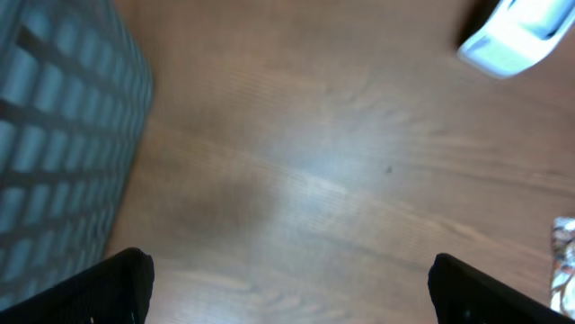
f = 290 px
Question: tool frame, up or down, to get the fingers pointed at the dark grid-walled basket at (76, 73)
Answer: up

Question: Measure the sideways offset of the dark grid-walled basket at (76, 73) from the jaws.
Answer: 14.1 centimetres to the left

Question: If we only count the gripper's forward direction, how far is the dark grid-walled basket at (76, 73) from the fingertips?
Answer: 12.9 centimetres

